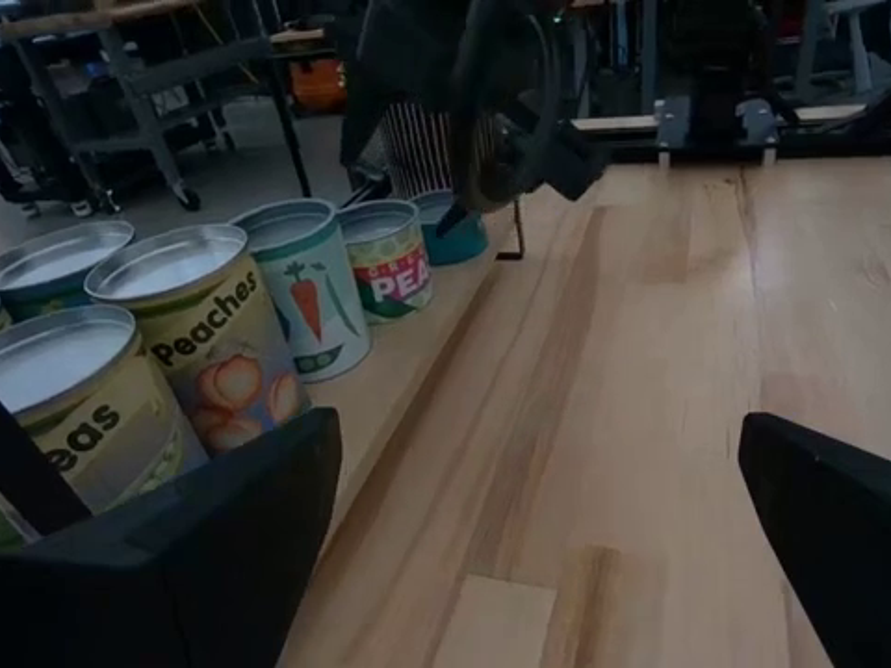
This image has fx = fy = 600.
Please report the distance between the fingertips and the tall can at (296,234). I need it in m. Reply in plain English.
Distance from the fingertips to the tall can at (296,234): 0.251 m.
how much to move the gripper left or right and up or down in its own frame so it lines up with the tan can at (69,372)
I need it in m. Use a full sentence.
In the end effector's frame, pointing the fingers straight at the tan can at (69,372) calls for a shift of 0.150 m left and 0.020 m down.
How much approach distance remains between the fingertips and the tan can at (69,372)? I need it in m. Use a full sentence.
Along the tool axis, the tan can at (69,372) sits beyond the tool tip by 0.081 m.
